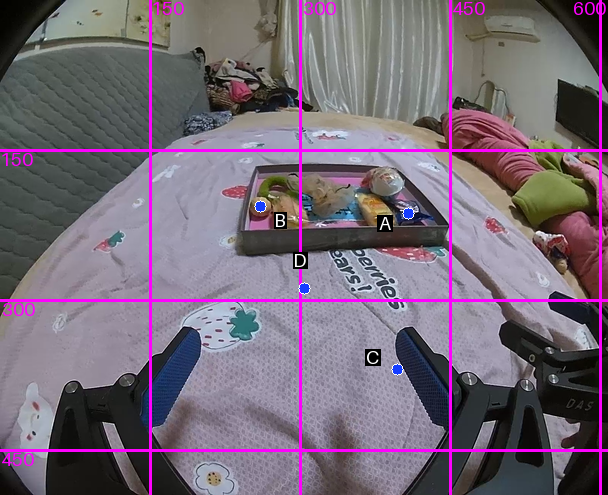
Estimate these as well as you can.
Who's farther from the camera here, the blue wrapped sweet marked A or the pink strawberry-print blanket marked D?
blue wrapped sweet

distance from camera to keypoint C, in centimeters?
17.0

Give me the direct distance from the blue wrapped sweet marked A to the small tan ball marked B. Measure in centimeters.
22.7

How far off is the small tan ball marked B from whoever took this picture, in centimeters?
34.1

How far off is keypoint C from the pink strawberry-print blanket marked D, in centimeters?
12.6

